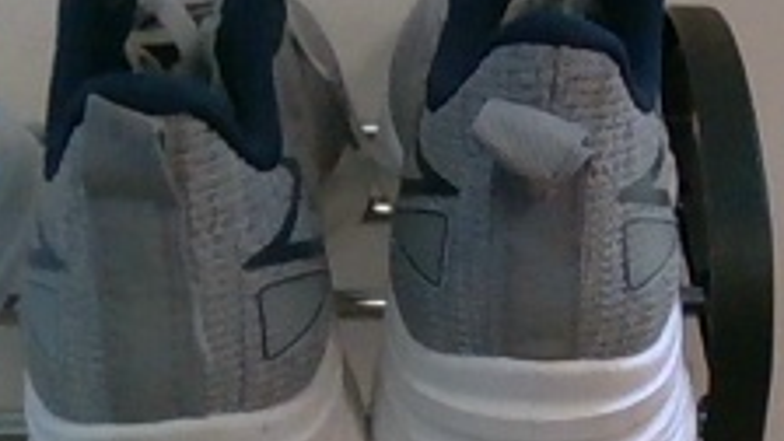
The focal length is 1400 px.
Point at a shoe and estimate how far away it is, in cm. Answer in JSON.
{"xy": [533, 397], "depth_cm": 30.6}
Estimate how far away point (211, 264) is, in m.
0.30
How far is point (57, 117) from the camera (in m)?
0.30
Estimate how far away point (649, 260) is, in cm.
30.1
